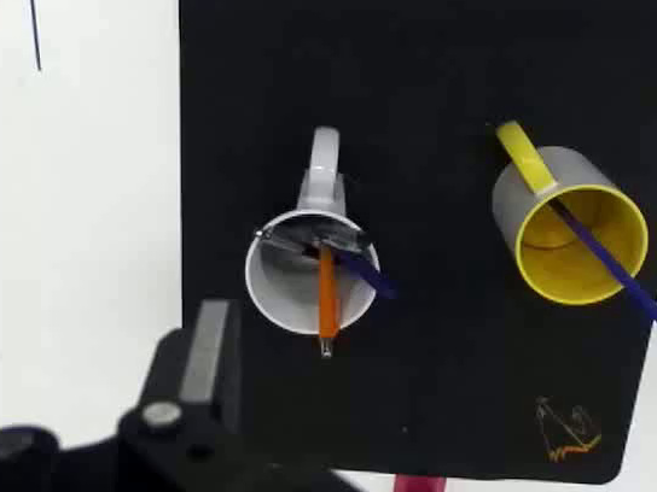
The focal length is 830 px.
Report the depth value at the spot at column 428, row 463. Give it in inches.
27.9
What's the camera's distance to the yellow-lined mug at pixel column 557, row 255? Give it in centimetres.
61.1
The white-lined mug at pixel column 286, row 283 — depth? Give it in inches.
23.6
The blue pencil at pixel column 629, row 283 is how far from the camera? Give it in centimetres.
53.0
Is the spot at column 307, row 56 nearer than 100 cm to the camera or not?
yes
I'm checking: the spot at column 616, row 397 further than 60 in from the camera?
no
